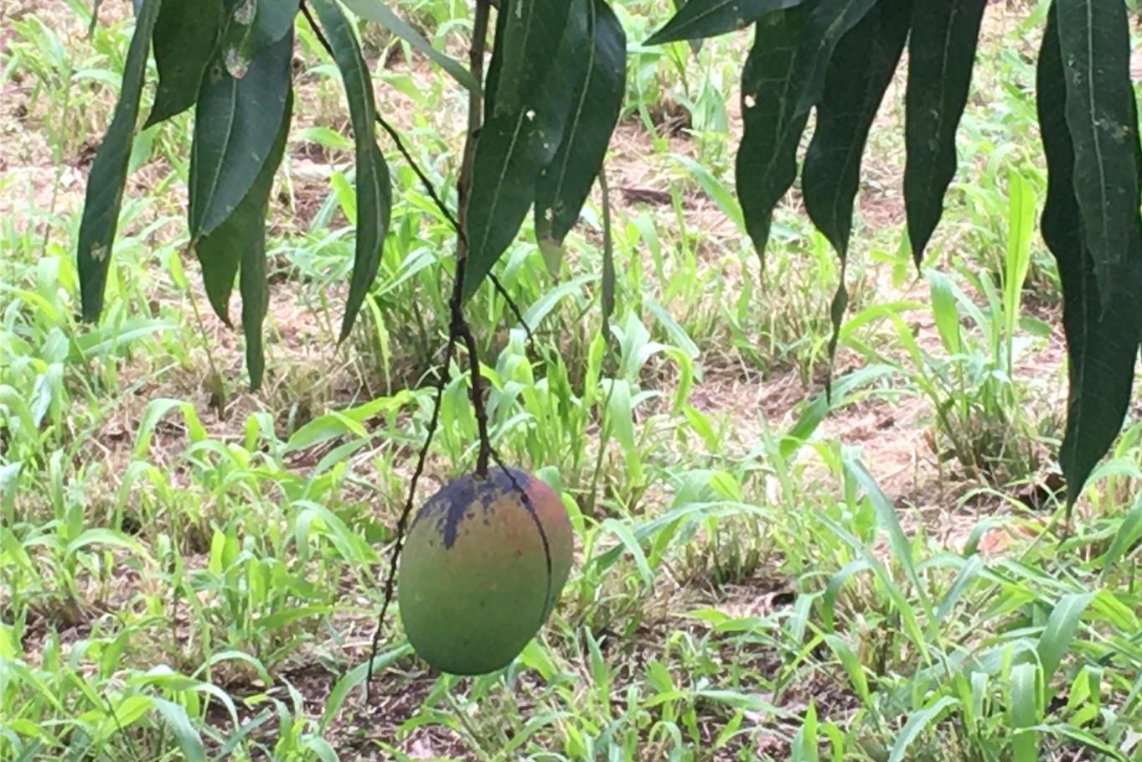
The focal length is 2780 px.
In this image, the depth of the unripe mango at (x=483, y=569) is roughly 1.38 m.
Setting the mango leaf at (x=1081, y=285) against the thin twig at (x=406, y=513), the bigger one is the mango leaf.
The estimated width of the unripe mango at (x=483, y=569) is 0.08 m.
